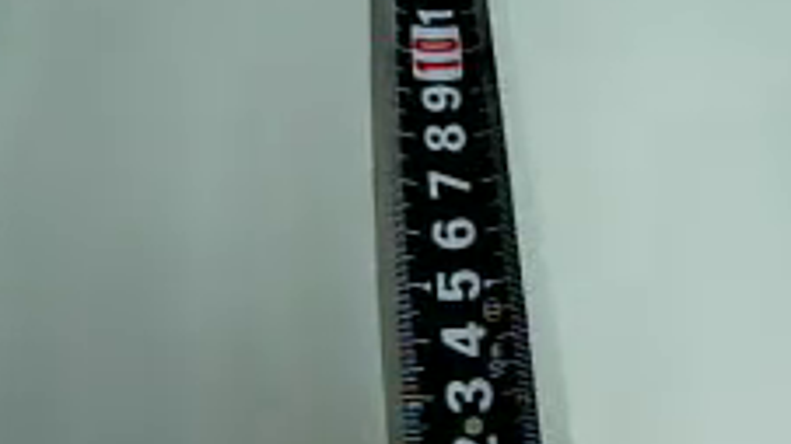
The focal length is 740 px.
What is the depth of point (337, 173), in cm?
15.6
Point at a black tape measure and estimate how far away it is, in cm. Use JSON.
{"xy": [467, 424], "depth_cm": 11.3}
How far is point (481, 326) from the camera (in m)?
0.12
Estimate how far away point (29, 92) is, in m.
0.17
